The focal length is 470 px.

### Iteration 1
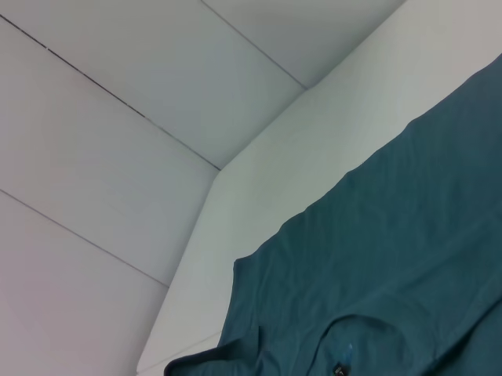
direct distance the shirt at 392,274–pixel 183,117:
891 millimeters
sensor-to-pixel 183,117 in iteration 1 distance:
1250 millimeters

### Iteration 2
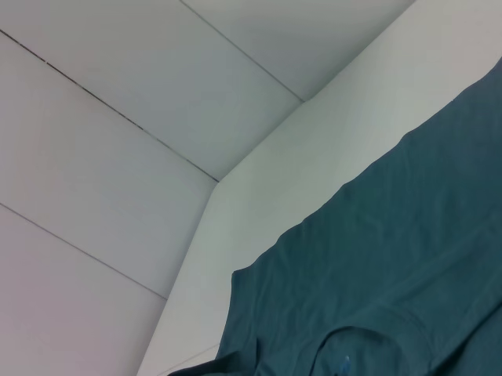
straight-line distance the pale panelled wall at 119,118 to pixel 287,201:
640 millimeters
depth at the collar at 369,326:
447 millimeters
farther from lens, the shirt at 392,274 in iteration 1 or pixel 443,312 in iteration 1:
The shirt at 392,274 in iteration 1
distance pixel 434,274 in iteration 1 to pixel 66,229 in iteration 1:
851 millimeters
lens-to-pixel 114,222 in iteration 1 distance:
1120 millimeters
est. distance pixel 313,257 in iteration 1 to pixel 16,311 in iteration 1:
637 millimeters
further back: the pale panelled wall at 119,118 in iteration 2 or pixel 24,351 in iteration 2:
The pale panelled wall at 119,118 in iteration 2
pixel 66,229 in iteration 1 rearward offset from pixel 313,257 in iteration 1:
431 millimeters
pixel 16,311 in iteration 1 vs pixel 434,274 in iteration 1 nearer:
Pixel 434,274 in iteration 1
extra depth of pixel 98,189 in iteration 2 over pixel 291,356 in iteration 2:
608 millimeters
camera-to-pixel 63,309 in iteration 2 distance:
988 millimeters
